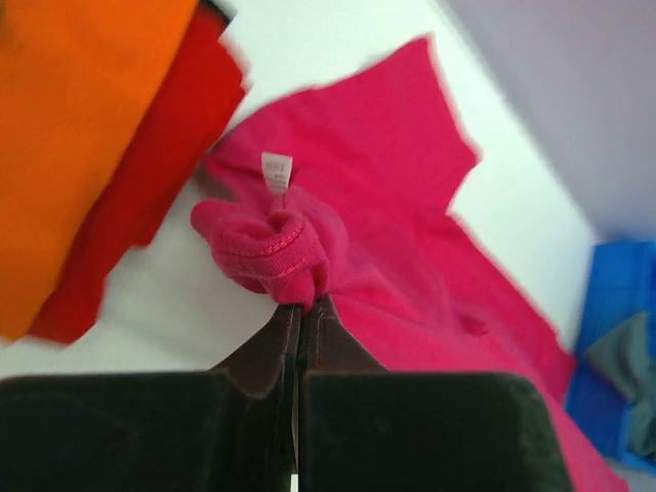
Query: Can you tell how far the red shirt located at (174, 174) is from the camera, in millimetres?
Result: 222 mm.
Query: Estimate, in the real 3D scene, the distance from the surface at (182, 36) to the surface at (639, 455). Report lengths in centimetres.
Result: 79.0 cm.
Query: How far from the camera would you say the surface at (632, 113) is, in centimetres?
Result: 50.3 cm.
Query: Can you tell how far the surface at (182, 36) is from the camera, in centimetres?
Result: 21.2 cm.
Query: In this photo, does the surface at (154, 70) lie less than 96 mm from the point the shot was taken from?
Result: No.
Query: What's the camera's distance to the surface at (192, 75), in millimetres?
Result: 218 mm.
